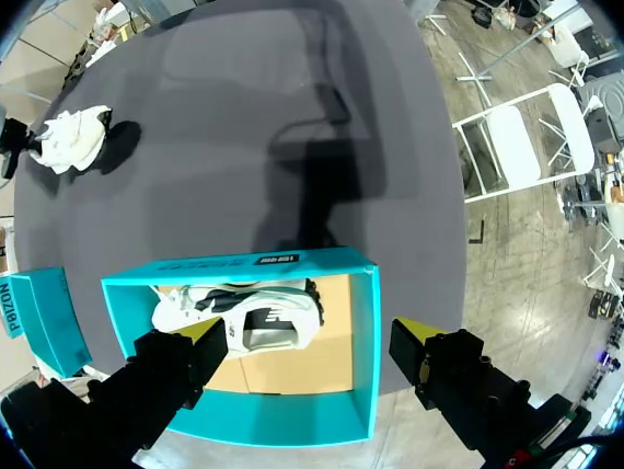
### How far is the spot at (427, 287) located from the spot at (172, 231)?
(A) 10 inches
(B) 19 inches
B

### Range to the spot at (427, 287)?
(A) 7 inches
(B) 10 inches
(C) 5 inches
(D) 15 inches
D

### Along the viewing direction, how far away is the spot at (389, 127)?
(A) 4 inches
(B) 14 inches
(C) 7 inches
B

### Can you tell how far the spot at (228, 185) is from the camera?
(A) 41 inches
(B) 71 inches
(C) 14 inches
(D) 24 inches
C

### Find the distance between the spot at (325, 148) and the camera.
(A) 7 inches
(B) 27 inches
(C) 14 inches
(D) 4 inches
C

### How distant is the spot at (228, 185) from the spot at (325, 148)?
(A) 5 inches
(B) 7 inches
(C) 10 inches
B

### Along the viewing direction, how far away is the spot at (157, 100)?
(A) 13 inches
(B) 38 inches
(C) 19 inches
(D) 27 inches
A

